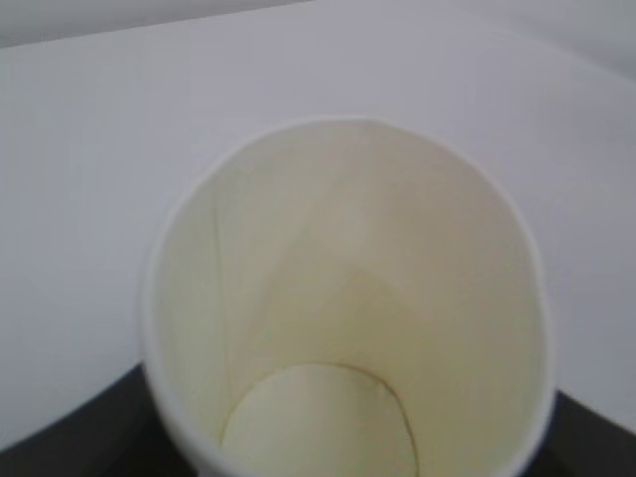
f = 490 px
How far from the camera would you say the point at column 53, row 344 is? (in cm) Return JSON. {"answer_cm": 15.0}
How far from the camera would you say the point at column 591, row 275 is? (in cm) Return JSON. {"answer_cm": 18.7}
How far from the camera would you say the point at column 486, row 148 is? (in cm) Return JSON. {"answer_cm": 25.3}
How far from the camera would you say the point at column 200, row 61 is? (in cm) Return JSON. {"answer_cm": 31.0}
